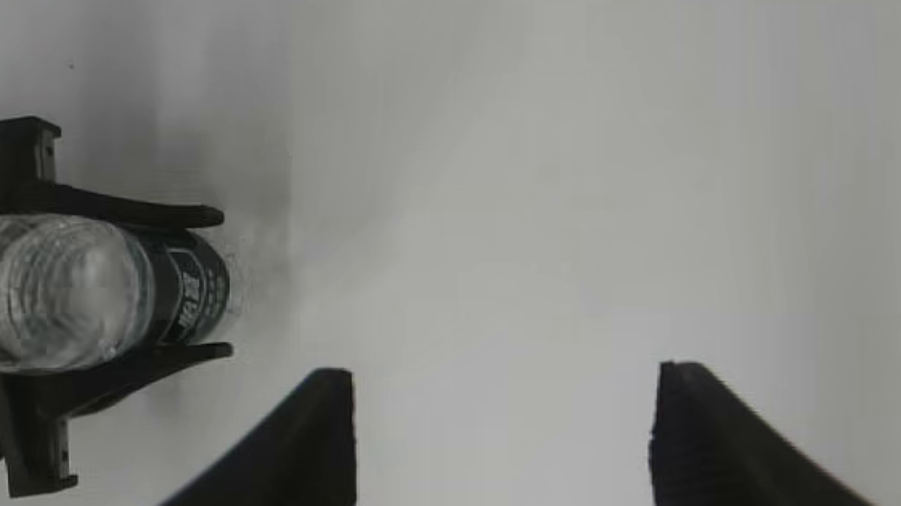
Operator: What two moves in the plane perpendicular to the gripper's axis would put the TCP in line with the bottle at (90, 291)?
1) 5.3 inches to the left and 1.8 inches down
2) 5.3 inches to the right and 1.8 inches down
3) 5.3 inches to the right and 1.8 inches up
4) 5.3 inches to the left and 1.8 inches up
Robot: 1
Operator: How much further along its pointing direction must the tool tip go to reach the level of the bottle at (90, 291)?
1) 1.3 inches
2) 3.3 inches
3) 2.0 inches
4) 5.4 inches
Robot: 4
